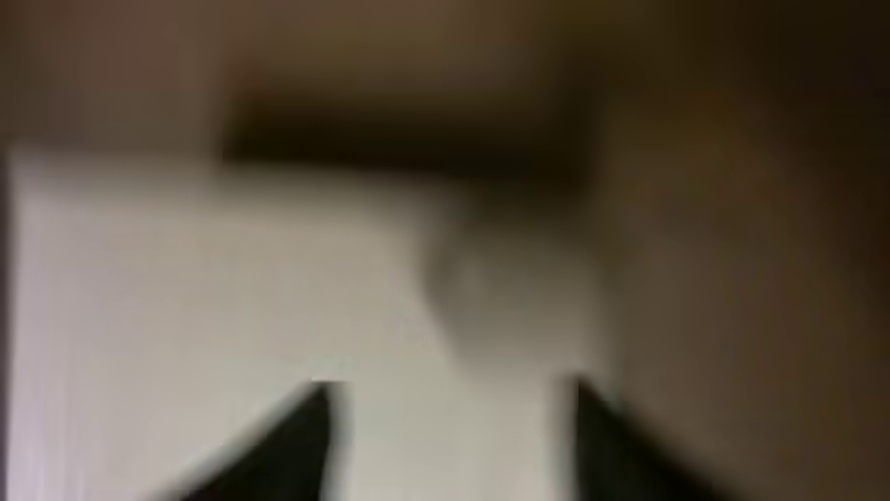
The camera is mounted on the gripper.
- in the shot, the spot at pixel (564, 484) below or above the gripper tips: Below.
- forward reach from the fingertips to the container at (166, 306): 14.9 centimetres.
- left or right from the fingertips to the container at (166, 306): Left.
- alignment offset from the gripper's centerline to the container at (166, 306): 16.0 centimetres left, 6.7 centimetres down.
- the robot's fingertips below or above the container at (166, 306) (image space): Below.
